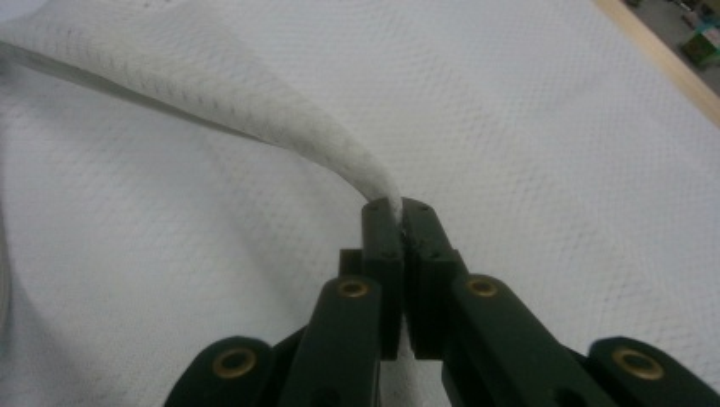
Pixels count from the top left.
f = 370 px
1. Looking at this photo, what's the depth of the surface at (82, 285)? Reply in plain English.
The image puts the surface at (82, 285) at a depth of 0.150 m.
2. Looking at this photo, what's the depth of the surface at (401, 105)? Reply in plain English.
The image puts the surface at (401, 105) at a depth of 0.228 m.
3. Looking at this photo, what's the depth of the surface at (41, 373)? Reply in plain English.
The image puts the surface at (41, 373) at a depth of 0.136 m.
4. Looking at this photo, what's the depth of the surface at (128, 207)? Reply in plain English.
The image puts the surface at (128, 207) at a depth of 0.165 m.
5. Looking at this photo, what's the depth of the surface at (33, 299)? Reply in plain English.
The image puts the surface at (33, 299) at a depth of 0.144 m.
